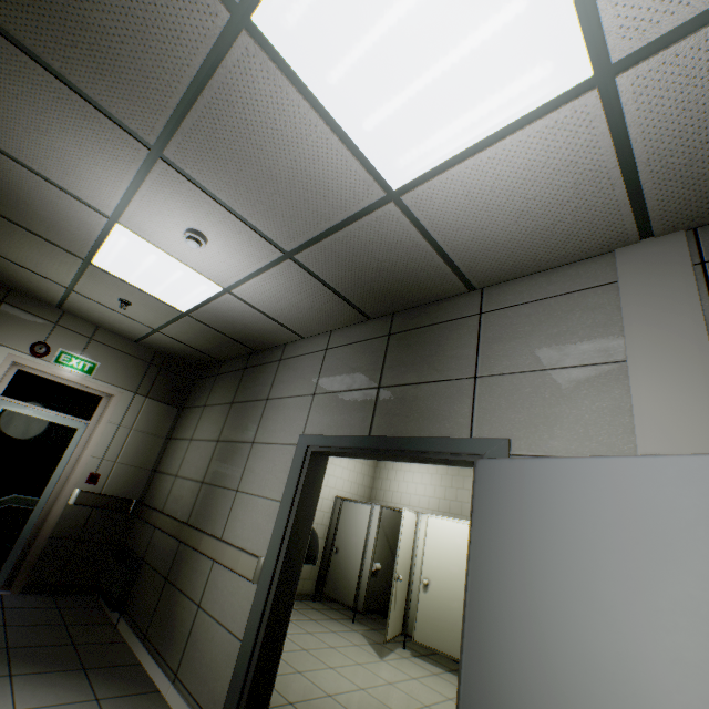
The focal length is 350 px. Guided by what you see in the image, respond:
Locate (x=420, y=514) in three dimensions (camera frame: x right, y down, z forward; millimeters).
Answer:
(1158, 2812, 6227)

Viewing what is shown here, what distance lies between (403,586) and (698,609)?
5.44 metres

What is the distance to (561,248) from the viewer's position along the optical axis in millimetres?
2084

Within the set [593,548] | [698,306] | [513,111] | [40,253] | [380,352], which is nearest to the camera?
[593,548]

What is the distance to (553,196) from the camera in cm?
180

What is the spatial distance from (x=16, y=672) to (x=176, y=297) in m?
3.31

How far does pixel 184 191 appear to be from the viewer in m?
2.32

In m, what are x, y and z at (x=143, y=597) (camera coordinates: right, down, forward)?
(-2.30, 2.65, 3.86)

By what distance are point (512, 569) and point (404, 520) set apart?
4423 mm

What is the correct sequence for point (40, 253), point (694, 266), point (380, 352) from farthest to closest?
1. point (40, 253)
2. point (380, 352)
3. point (694, 266)

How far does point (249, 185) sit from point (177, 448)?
418cm

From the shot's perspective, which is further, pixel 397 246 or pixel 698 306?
pixel 397 246

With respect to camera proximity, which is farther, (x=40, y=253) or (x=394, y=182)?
(x=40, y=253)

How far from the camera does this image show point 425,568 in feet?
18.5

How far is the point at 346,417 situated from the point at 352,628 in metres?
4.93

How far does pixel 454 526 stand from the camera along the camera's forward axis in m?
5.68

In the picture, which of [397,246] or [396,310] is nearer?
[397,246]

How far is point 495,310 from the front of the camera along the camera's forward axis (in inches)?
94.7

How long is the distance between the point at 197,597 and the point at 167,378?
3.45 m

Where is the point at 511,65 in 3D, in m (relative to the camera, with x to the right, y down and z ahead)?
(0.60, -1.10, 1.36)

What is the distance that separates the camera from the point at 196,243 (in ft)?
8.73

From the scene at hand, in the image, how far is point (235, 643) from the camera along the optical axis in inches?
105

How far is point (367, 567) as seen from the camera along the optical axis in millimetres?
6477
